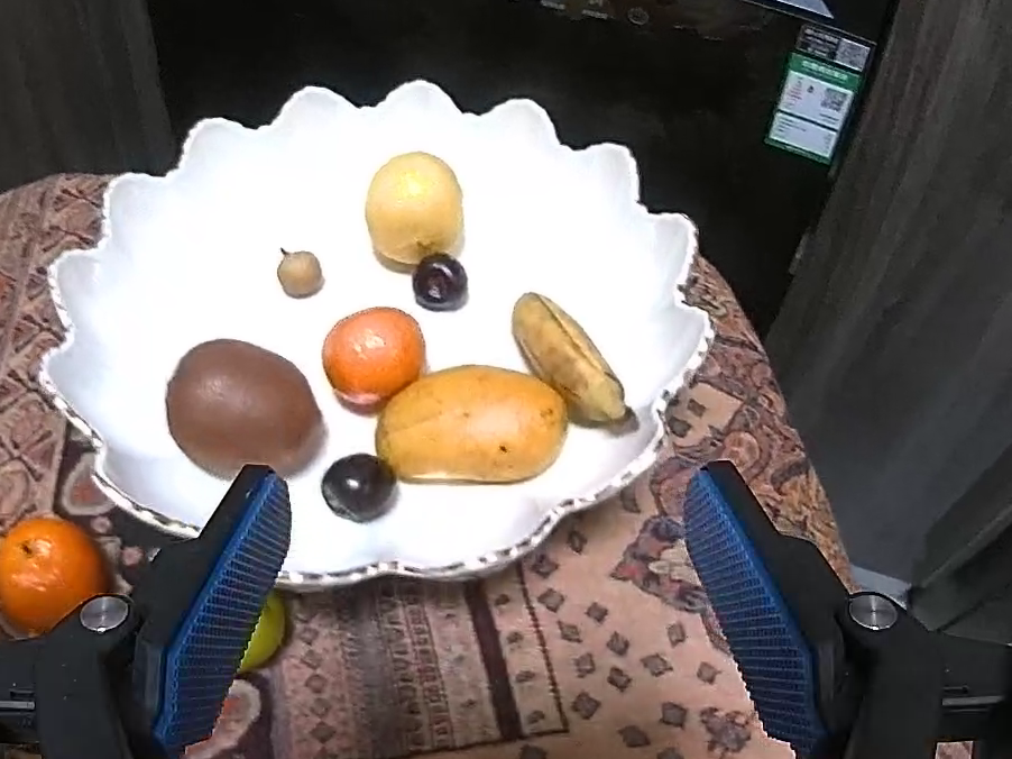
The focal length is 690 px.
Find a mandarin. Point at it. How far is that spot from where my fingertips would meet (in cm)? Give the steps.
Where the fingertips would meet: at (490, 478), depth ≈ 12.9 cm
Mandarin: at (373, 355), depth ≈ 27.8 cm
Ahead = object depth − fingertip depth = 27.8 − 12.9 = 14.9 cm
Right of the fingertips ≈ -4.6 cm
Down from the fingertips ≈ -0.9 cm
Straight-line distance = √(ahead² + right² + down²) = √(14.9² + (-4.6)² + (-0.9)²) = 15.6 cm
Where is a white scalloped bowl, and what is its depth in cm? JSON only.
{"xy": [139, 234], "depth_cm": 31.4}
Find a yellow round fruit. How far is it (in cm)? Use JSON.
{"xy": [414, 208], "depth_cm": 33.7}
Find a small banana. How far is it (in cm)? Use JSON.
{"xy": [568, 358], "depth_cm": 27.7}
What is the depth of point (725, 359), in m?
0.337
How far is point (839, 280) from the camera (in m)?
0.453
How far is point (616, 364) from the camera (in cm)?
29.7
